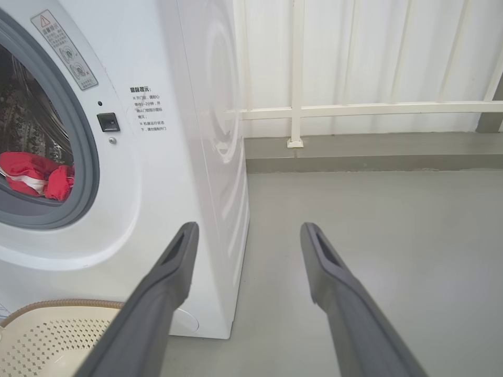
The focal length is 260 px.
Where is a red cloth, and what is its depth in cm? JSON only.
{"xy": [40, 178], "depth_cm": 47.6}
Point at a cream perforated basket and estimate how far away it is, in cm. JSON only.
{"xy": [49, 334], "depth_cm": 54.0}
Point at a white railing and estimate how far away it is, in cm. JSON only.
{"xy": [298, 111], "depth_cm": 118.4}
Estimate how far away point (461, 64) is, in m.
1.012
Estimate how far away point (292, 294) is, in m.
0.656
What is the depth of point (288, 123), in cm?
130.3
